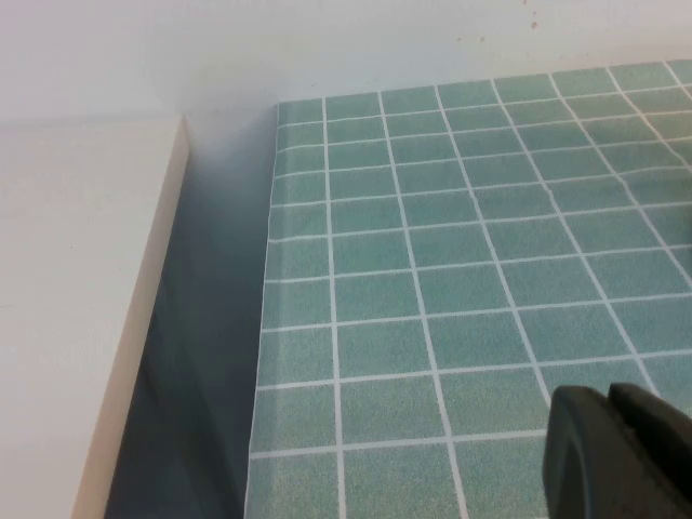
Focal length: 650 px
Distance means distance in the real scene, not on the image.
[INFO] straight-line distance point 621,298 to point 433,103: 283 mm
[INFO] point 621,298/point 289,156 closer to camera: point 621,298
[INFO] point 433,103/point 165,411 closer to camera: point 433,103
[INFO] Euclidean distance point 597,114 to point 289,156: 257 mm
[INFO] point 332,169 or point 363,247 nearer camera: point 363,247
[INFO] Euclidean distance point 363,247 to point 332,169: 107 mm
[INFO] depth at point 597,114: 543 mm
